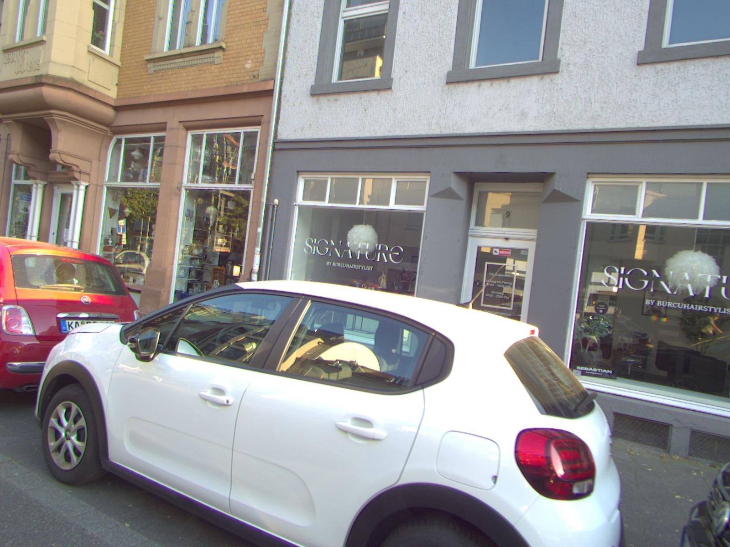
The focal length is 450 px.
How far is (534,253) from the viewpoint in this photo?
20.7ft

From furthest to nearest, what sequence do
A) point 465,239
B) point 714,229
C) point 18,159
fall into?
point 18,159 → point 465,239 → point 714,229

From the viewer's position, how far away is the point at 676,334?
940cm

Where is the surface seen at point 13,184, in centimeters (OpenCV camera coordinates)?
(-938, -228, 1209)

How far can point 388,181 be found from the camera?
23.3ft

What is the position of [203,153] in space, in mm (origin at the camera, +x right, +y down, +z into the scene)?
(-3156, -2245, 8854)

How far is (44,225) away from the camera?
10.8 metres

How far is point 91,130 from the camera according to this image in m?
9.78

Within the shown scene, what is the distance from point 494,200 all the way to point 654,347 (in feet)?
19.0

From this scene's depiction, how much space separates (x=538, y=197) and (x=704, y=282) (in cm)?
221

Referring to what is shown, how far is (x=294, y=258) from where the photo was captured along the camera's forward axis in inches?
305

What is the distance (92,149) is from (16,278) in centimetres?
703

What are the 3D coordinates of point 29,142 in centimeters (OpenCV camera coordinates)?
(-764, -287, 1034)

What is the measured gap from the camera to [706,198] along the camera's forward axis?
5049mm

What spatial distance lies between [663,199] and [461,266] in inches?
99.8

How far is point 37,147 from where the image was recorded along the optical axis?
10510mm

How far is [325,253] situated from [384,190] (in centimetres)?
226

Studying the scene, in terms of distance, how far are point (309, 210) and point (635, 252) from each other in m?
7.17

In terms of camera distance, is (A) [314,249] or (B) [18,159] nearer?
(A) [314,249]

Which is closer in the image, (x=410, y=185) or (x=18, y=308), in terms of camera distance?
(x=18, y=308)

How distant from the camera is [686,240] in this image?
28.2 ft

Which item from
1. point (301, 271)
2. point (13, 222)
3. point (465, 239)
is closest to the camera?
point (465, 239)

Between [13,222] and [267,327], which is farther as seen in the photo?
[13,222]
